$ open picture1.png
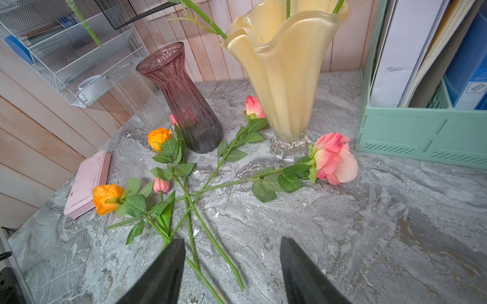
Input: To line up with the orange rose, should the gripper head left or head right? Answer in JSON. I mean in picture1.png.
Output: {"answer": "left"}
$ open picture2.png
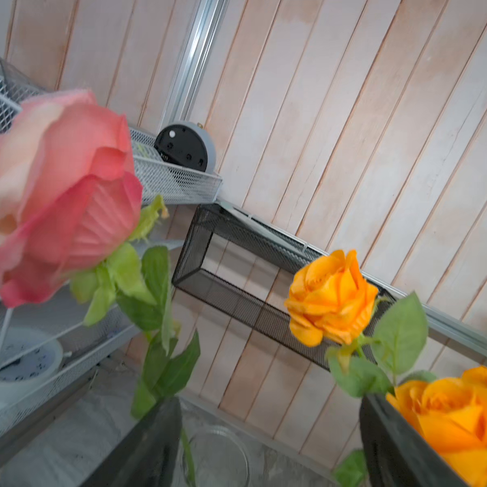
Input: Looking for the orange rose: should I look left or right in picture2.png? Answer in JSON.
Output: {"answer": "right"}
